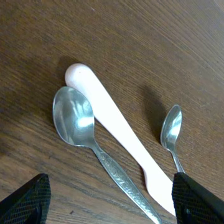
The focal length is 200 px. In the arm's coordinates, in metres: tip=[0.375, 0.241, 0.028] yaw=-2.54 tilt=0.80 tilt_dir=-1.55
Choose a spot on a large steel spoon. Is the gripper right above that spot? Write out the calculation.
Large steel spoon: at (84, 131)
Going straight down, the gripper lands at: (78, 174)
Gap right in the picture: about -0.002 m
Gap up in the picture: about 0.028 m
Picture right, in the arm's axes = (cos(yaw), sin(yaw)) = (cos(-2.54), sin(-2.54)) = (-0.824, -0.566)
Picture up, in the arm's axes = (-sin(yaw), cos(yaw)) = (0.566, -0.824)
Move = gap right * picture right + gap up * picture up = -0.002 * (-0.824, -0.566) + 0.028 * (0.566, -0.824) = (0.017, -0.022) m
New position = tip + move = (0.375, 0.241) + (0.017, -0.022) = (0.392, 0.219) m
Distance to move = sqrt(0.017^2 + (-0.022)^2) = 0.028 m
Lined up (within 0.02 m)? 0.028 >= 0.02, so no
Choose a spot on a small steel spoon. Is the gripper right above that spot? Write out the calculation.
Small steel spoon: at (172, 131)
Going straight down, the gripper lands at: (78, 174)
Gap right in the picture: about 0.078 m
Gap up in the picture: about 0.032 m
Picture right, in the arm's axes = (cos(yaw), sin(yaw)) = (cos(-2.54), sin(-2.54)) = (-0.824, -0.566)
Picture up, in the arm's axes = (-sin(yaw), cos(yaw)) = (0.566, -0.824)
Move = gap right * picture right + gap up * picture up = 0.078 * (-0.824, -0.566) + 0.032 * (0.566, -0.824) = (-0.046, -0.071) m
New position = tip + move = (0.375, 0.241) + (-0.046, -0.071) = (0.329, 0.170) m
Distance to move = sqrt((-0.046)^2 + (-0.071)^2) = 0.085 m
Lined up (within 0.02 m)? 0.085 >= 0.02, so no
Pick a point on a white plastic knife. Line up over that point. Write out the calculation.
White plastic knife: at (118, 131)
Going straight down, the gripper lands at: (78, 174)
Gap right in the picture: about 0.028 m
Gap up in the picture: about 0.029 m
Picture right, in the arm's axes = (cos(yaw), sin(yaw)) = (cos(-2.54), sin(-2.54)) = (-0.824, -0.566)
Picture up, in the arm's axes = (-sin(yaw), cos(yaw)) = (0.566, -0.824)
Move = gap right * picture right + gap up * picture up = 0.028 * (-0.824, -0.566) + 0.029 * (0.566, -0.824) = (-0.007, -0.040) m
New position = tip + move = (0.375, 0.241) + (-0.007, -0.040) = (0.368, 0.201) m
Distance to move = sqrt((-0.007)^2 + (-0.040)^2) = 0.041 m
Lined up to begin with (within 0.02 m)? 0.041 >= 0.02, so no
